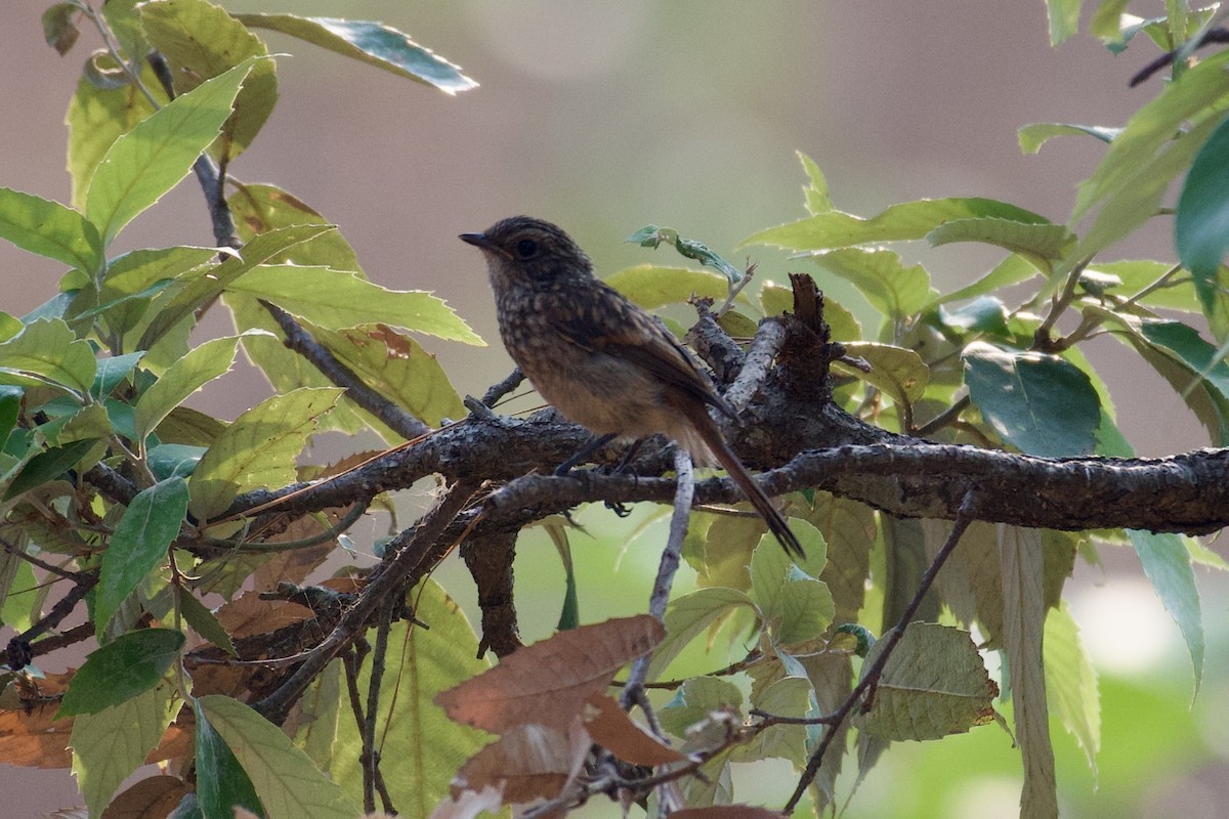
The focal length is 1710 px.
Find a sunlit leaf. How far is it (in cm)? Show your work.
Position in the image: (370, 48)
Endpoints: (235, 16), (475, 82)
Size in the image = √((475 − 235)² + (82 − 16)²) = 249 px
Physical size ≈ 7.8 cm
Distance = focal length × physical size / size in the image = 1710 × 7.8 / 249 = 53.6 cm
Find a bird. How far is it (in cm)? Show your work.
Position in the image: (604, 354)
Endpoints: (462, 233), (804, 553)
Size in the image = √((804 − 462)² + (553 − 233)²) = 468 px
Physical size ≈ 14.5 cm
Distance = focal length × physical size / size in the image = 1710 × 14.5 / 468 = 53.0 cm
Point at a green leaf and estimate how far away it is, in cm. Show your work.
Position in the image: (886, 223)
Endpoints: (738, 246), (1046, 219)
Size in the image = √((1046 − 738)² + (246 − 219)²) = 309 px
Physical size ≈ 8.7 cm
Distance = focal length × physical size / size in the image = 1710 × 8.7 / 309 = 48.1 cm
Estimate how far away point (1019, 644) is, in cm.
44.4
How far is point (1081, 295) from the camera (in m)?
0.487
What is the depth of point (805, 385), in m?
0.450
